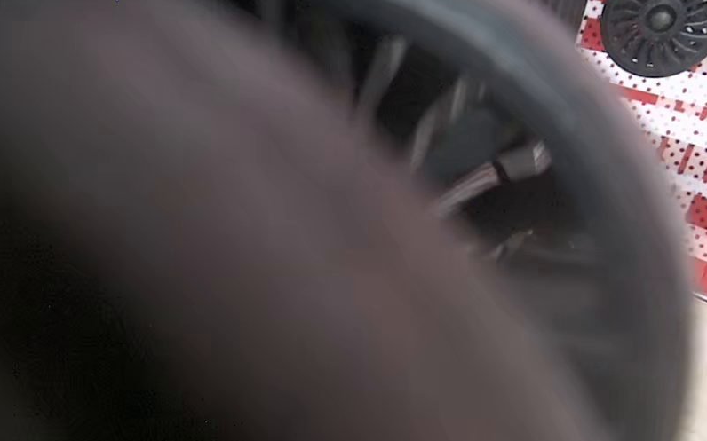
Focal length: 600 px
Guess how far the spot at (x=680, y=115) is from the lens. It's roughly 0.480 m from the lens.
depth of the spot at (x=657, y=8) It's 0.314 m away.
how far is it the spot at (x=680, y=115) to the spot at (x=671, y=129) It's about 0.010 m.
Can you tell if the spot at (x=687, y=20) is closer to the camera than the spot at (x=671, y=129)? Yes
